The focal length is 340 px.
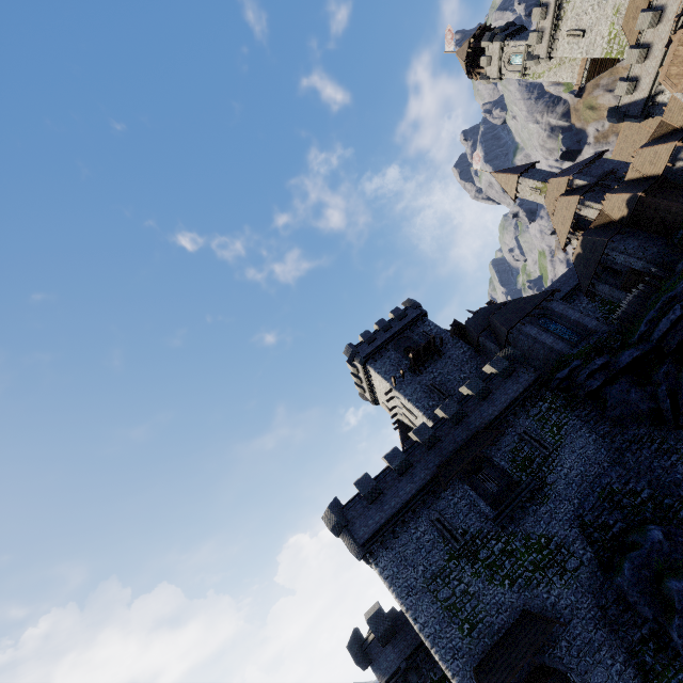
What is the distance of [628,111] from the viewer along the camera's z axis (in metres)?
41.3

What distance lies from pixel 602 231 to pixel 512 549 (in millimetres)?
30567

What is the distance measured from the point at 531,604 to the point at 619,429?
528 inches

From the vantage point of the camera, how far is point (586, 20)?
4353 centimetres

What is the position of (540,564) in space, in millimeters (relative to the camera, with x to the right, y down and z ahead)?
(12230, 13673, 20984)

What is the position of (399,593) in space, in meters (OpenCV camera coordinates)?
(3.69, 16.03, 21.69)

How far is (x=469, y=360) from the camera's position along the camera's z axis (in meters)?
37.4

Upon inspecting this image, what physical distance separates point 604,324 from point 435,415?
1674cm

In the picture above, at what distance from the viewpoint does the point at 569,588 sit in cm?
2000

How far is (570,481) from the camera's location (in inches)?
918

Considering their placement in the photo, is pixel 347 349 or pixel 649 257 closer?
pixel 649 257

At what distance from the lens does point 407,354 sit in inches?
1576

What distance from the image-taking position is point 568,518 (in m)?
22.1

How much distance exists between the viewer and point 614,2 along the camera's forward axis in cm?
4069

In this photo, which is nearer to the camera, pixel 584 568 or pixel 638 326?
pixel 584 568

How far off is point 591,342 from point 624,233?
11358 mm

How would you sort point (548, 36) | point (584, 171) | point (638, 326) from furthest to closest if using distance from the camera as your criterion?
point (548, 36) > point (584, 171) > point (638, 326)

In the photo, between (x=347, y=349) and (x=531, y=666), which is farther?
(x=347, y=349)

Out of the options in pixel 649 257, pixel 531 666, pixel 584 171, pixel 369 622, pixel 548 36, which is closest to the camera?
pixel 531 666

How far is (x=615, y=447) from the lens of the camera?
23891mm

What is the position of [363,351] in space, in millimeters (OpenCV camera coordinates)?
(2619, 1213, 40875)

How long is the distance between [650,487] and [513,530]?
8963 millimetres

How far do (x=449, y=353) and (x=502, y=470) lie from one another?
15651 mm
